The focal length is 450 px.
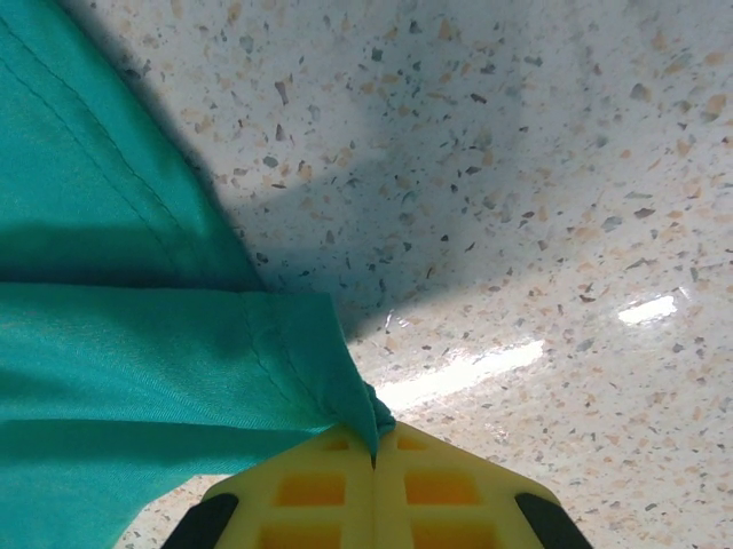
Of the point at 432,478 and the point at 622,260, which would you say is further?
the point at 622,260

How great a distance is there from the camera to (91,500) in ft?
0.492

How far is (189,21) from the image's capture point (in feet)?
0.307

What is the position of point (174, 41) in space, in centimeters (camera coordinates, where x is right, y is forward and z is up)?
(-4.2, 9.6, 5.1)

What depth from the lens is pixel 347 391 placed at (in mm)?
98

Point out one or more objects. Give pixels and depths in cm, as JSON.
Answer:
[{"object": "cloth", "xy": [115, 343], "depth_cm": 11.0}]

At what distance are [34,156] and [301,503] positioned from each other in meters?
0.102

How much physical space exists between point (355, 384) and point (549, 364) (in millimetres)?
51

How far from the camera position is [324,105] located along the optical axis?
0.315 feet

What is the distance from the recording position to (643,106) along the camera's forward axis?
87 mm

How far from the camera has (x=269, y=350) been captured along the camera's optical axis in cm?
11.1

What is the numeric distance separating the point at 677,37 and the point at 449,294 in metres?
0.067

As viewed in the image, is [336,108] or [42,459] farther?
[42,459]

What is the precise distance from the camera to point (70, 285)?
11.7 cm

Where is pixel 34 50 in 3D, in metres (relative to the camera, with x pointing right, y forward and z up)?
(-0.074, 0.098, 0.051)

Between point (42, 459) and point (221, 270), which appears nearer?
point (221, 270)

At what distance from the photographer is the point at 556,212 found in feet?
0.321

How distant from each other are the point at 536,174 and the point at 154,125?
87 millimetres
